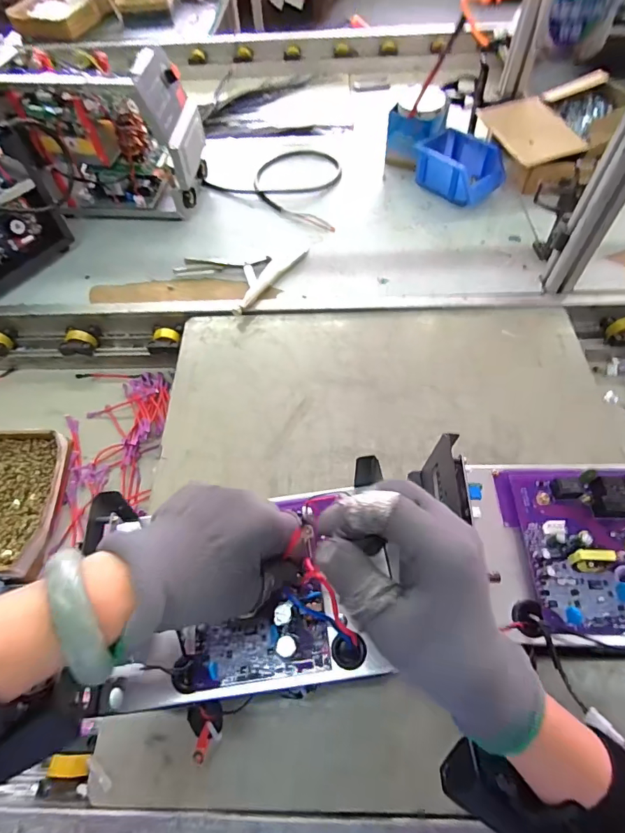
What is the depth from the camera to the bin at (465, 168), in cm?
83.2
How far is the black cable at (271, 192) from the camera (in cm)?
88.7
